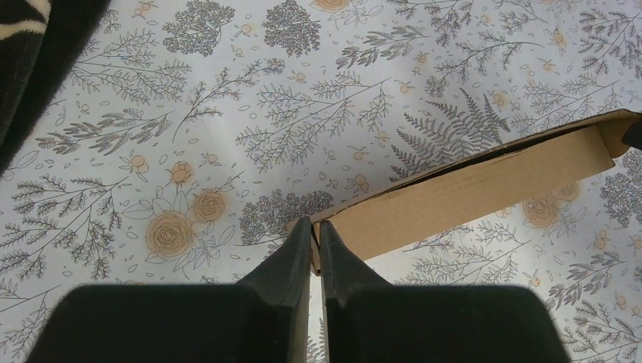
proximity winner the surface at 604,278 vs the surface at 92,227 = the surface at 92,227
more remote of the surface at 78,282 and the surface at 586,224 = the surface at 586,224
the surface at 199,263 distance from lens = 28.2 cm
